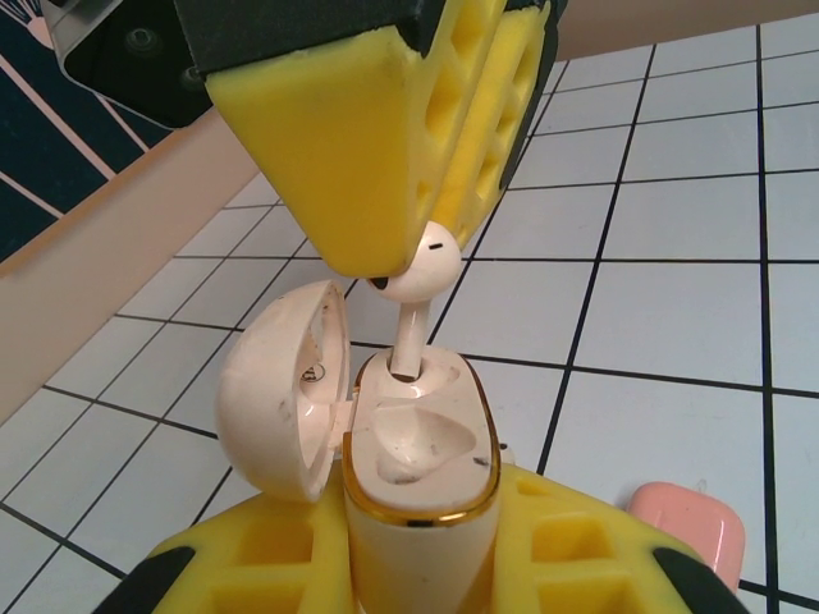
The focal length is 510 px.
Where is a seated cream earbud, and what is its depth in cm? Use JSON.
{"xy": [433, 271], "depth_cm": 9.0}
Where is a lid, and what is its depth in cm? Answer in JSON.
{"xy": [286, 374], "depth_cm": 6.1}
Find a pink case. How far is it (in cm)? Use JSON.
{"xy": [700, 521], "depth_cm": 20.8}
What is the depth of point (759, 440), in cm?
24.0
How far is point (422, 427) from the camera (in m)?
0.078
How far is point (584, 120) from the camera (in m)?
0.518
